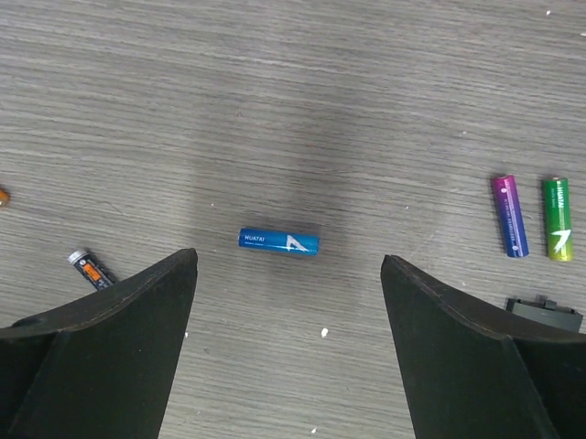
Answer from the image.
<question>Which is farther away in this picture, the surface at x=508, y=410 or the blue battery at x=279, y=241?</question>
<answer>the blue battery at x=279, y=241</answer>
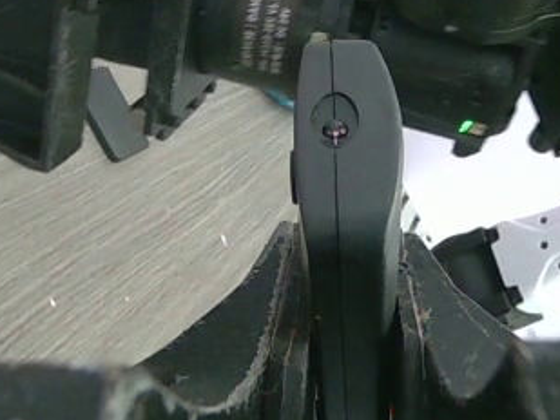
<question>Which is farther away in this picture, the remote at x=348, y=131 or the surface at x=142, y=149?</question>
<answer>the surface at x=142, y=149</answer>
